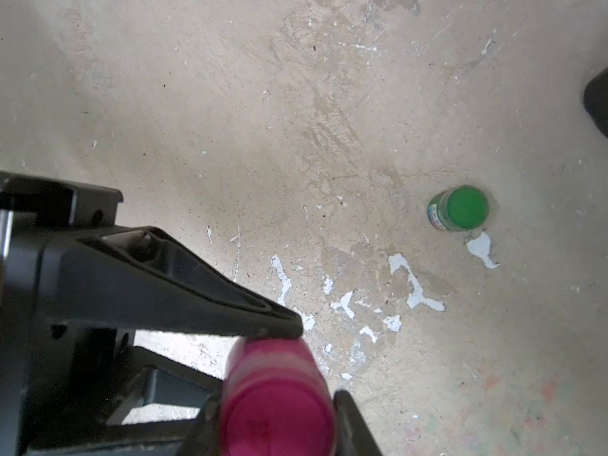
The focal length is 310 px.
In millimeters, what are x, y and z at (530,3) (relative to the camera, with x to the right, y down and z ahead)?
(204, -191, 313)

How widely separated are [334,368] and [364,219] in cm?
12.5

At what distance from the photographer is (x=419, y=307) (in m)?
0.287

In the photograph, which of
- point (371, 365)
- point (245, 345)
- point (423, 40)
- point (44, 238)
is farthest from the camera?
point (423, 40)

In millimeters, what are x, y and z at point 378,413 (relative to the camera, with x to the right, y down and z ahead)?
(62, 150, 278)

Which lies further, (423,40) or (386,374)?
(423,40)

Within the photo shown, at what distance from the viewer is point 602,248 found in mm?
300

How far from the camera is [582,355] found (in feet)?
0.960

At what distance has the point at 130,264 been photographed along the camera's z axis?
88 millimetres

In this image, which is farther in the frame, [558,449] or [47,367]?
[558,449]

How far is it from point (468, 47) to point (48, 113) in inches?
15.61

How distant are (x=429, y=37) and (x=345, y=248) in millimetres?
197

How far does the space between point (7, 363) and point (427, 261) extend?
284mm

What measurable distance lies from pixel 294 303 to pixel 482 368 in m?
0.169

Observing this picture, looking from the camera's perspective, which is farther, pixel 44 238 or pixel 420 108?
pixel 420 108

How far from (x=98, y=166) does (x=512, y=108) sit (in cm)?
38.1

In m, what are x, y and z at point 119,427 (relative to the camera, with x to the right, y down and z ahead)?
(-0.060, 0.060, 0.095)

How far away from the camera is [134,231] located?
119mm

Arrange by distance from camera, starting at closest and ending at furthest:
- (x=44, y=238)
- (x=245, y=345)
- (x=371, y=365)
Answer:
(x=44, y=238), (x=245, y=345), (x=371, y=365)

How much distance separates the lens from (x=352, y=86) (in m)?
0.297

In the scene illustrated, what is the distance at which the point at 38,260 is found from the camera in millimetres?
77

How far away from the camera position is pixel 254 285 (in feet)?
0.916

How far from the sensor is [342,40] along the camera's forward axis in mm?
299
